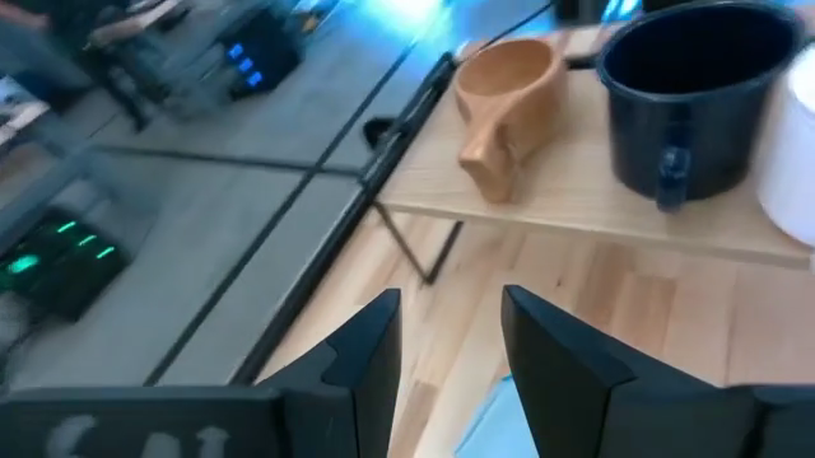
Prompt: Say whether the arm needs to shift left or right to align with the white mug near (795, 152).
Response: right

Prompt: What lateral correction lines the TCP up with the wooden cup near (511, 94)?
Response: right by 6.5 cm

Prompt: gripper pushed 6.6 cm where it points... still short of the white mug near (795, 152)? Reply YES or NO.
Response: YES

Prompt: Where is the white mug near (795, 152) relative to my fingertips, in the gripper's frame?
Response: right by 17.7 cm, up by 2.5 cm and forward by 10.5 cm

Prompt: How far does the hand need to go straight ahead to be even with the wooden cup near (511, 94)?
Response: 23.5 cm

